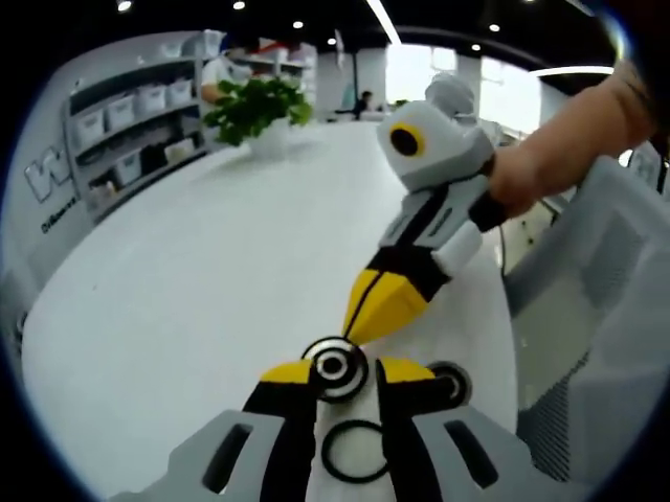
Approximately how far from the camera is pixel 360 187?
399 millimetres

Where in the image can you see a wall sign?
[48,173]

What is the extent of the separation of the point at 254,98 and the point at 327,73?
14.381 feet

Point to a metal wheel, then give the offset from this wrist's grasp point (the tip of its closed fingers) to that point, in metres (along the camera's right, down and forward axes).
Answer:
(333, 365), offset (-0.009, 0.011, 0.016)

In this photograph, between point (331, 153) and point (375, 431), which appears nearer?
point (375, 431)

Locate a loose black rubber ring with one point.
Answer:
(327,455)

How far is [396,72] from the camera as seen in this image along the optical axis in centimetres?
340.0

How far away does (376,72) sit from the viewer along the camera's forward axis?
135.52 inches

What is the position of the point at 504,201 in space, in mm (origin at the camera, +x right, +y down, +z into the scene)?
(128, -44, 138)

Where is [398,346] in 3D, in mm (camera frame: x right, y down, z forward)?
(44, 69, 160)

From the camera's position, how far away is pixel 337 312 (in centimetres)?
18.9

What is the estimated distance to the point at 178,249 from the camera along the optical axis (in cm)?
27.8

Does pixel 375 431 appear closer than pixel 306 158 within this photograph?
Yes

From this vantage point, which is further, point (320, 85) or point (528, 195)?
point (320, 85)

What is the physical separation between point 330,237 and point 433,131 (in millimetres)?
183

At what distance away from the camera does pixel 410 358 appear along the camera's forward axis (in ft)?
0.494

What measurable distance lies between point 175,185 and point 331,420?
82.6cm

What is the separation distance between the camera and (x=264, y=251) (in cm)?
26.1

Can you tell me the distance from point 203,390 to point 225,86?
0.795m

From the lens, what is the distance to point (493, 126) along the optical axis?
330.7cm
